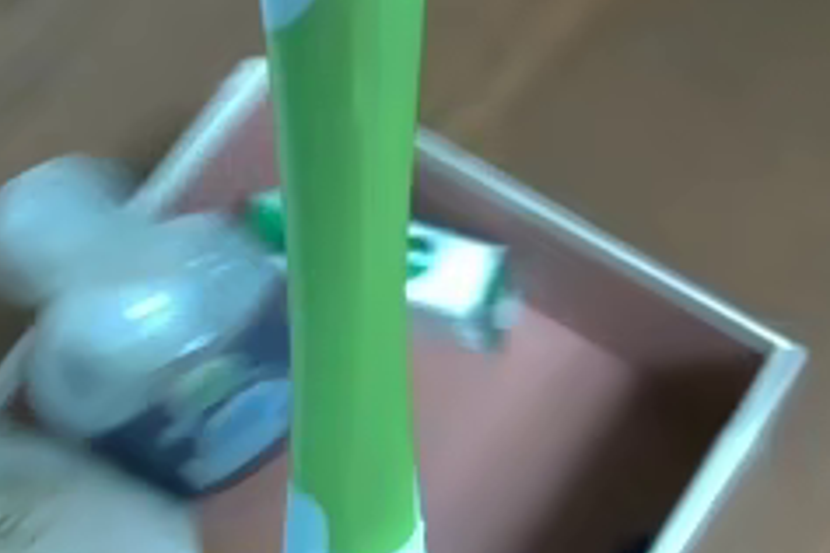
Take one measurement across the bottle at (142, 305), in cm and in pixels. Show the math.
True size: about 7.2 cm
Endpoints: (77, 437), (188, 215)
Apparent size = sqrt((188 - 77)^2 + (437 - 215)^2) = 248 px
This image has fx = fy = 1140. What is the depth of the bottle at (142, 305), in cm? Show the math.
Distance from the camera = focal length * true size / apparent size = 1140 * 7.2 / 248 = 33.1 cm
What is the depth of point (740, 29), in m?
0.440
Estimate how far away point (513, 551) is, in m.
0.384
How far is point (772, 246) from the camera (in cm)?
40.4
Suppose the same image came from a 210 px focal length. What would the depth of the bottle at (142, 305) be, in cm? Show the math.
Distance from the camera = focal length * true size / apparent size = 210 * 7.2 / 248 = 6.1 cm
